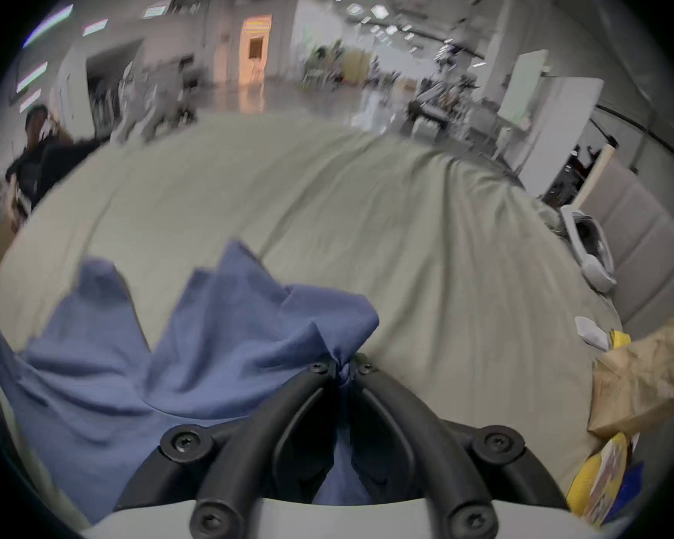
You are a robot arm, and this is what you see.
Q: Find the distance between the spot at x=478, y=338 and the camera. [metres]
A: approximately 0.20 m
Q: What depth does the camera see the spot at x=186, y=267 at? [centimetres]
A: approximately 20 cm
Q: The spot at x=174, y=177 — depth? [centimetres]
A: approximately 30 cm
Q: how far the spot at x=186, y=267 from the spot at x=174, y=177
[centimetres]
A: approximately 23 cm
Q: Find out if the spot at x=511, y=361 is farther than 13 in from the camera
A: no
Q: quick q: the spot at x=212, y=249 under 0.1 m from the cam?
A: no
